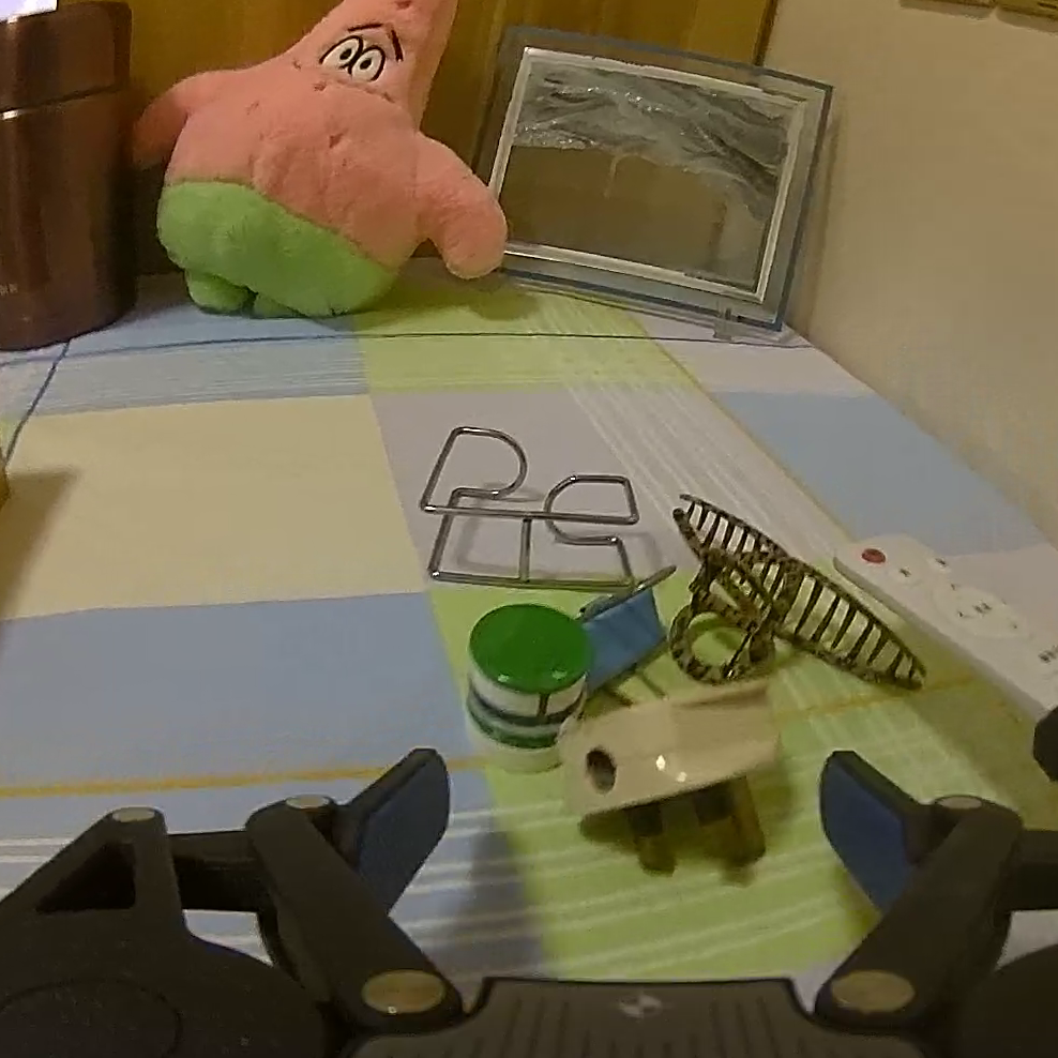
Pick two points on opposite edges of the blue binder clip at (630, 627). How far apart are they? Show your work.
Physical size ≈ 2.2 cm
Edges: (615, 594), (646, 662)
Apparent size = √((646 − 615)² + (662 − 594)²) = 75 px
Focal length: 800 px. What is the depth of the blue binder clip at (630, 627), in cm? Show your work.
Depth = focal length × physical size ÷ apparent size = 800 × 2.2 ÷ 75 = 23.5 cm
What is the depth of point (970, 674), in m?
0.265
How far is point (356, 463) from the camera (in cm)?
30.2
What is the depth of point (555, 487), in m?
0.310
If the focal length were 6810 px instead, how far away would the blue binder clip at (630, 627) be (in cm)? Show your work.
Depth = focal length × physical size ÷ apparent size = 6810 × 2.2 ÷ 75 = 199.8 cm
